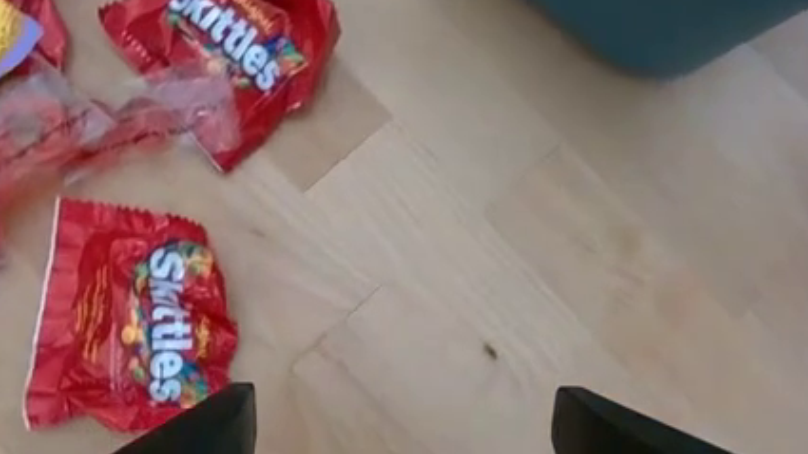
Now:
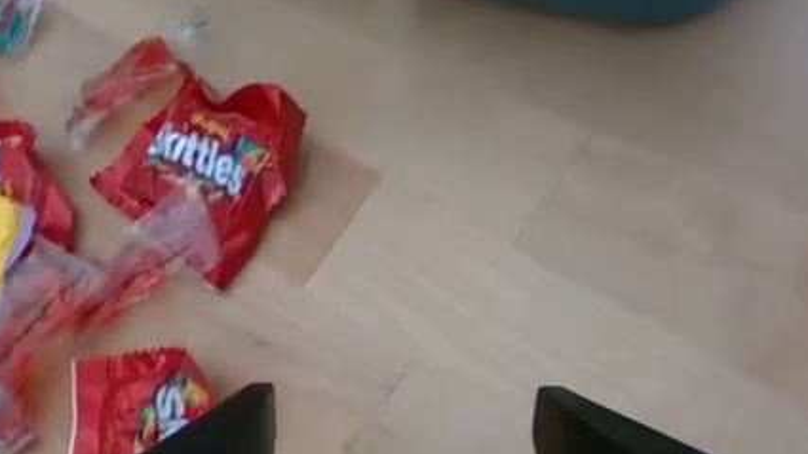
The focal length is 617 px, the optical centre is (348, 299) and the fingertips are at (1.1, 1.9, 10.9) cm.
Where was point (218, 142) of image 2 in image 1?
[256, 31]
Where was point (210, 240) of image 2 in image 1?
[228, 123]
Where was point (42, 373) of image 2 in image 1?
[20, 199]
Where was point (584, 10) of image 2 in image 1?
[587, 39]
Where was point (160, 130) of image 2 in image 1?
out of view
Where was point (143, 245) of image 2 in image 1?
[157, 106]
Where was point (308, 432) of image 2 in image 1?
[286, 318]
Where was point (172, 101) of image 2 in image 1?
out of view
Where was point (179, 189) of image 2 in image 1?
[202, 60]
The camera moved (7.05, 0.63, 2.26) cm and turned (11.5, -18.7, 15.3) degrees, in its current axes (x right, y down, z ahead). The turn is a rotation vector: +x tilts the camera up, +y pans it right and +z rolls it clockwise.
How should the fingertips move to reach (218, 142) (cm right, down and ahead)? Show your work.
Same point in image 1: (256, 31)
Lens distortion: small
Without the rotation = (256, 31) rotated by (-11.5, 18.7, -15.3) degrees = (410, 174)
Disparity in x = 410 - 218 = 192 px
Pixels from centre = 410 - 348 = 62 px
Depth = (focal length * move right - pixels from centre * move ahead) / disparity = (617 * 7.05 - 62 * 2.26) / 192 = (4349.85 - 140.12) / 192 = 4209.73 / 192 = 21.9 cm
Right of the camera = (x - centre x) * depth / focal length = (218 - 348) * 21.9 / 617 = -4.6 cm
Down from the camera = (y - centre y) * depth / focal length = (142 - 299) * 21.9 / 617 = -5.6 cm
From the fingertips = (right, down, depth) - fingertips = (-4.6, -5.6, 21.9) - (1.1, 1.9, 10.9) = (-5.7, -7.5, 11.0) cm
Would the fingertips close on that exact spot? no
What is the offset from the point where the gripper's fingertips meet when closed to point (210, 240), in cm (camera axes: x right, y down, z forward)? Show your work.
Same point in image 1: (228, 123)
Lens distortion: small
Without the rotation = (228, 123) rotated by (-11.5, 18.7, -15.3) degrees = (406, 262)
Disparity in x = 406 - 210 = 196 px
Pixels from centre = 406 - 348 = 58 px
Depth = (focal length * move right - pixels from centre * move ahead) / disparity = (617 * 7.05 - 58 * 2.26) / 196 = (4349.85 - 131.08) / 196 = 4218.77 / 196 = 21.5 cm
Right of the camera = (x - centre x) * depth / focal length = (210 - 348) * 21.5 / 617 = -4.8 cm
Down from the camera = (y - centre y) * depth / focal length = (240 - 299) * 21.5 / 617 = -2.1 cm
From the fingertips = (right, down, depth) - fingertips = (-4.8, -2.1, 21.5) - (1.1, 1.9, 10.9) = (-5.9, -4.0, 10.6) cm
Would the fingertips close on that exact spot? no
